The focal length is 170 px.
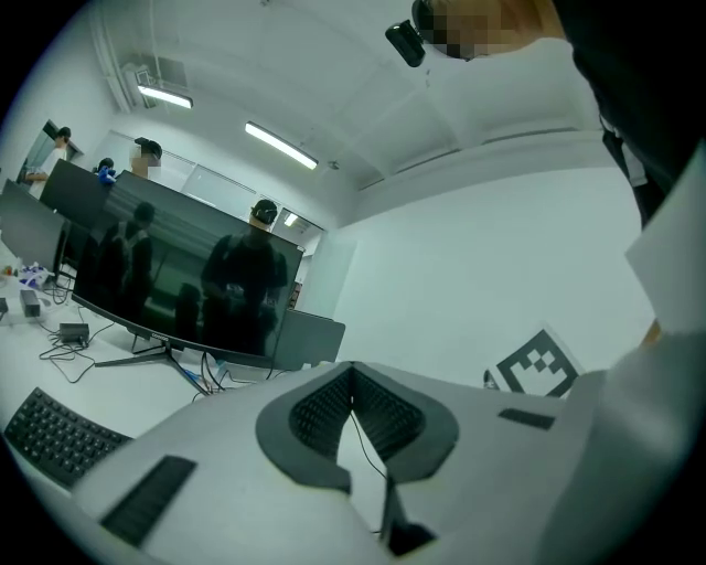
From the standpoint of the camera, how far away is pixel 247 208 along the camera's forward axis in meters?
2.243

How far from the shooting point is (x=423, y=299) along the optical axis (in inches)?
56.23

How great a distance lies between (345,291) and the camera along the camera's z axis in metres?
2.336

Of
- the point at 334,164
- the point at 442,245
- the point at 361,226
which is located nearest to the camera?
the point at 442,245

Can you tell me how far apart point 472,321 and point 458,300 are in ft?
0.653

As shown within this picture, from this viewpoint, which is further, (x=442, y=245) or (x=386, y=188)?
(x=386, y=188)

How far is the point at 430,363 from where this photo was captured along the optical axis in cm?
119.9

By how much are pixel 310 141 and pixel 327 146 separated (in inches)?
12.34

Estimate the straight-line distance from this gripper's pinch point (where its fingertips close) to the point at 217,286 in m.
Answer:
0.430

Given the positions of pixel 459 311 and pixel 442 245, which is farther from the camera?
pixel 442 245

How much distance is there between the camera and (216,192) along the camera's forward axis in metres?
1.944

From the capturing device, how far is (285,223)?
9.110 ft

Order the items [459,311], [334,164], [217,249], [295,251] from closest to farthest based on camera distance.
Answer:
[217,249], [295,251], [459,311], [334,164]

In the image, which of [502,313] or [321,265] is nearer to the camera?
[502,313]

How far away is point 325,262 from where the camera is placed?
10.065 ft

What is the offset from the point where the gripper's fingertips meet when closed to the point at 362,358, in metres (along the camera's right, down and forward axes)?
(0.096, 0.796, 1.637)

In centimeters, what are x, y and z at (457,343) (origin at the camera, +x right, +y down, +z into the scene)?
(78.6, 46.9, 109.4)

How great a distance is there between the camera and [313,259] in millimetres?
3068

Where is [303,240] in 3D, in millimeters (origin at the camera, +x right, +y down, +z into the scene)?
(-934, -796, 3048)

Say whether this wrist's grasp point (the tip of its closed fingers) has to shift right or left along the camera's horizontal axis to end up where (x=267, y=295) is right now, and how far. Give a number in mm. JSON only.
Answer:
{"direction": "left", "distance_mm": 248}

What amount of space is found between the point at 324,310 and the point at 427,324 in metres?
1.679

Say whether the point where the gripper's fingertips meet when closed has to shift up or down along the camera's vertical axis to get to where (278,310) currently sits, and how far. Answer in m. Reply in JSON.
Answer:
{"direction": "down", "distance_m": 0.031}

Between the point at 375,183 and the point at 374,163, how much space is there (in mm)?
533

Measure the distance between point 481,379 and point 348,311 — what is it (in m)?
1.626

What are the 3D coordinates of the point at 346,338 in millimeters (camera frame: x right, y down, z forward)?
(-76, 712, 2027)

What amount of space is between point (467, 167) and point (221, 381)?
9.175 ft

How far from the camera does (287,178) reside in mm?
2541
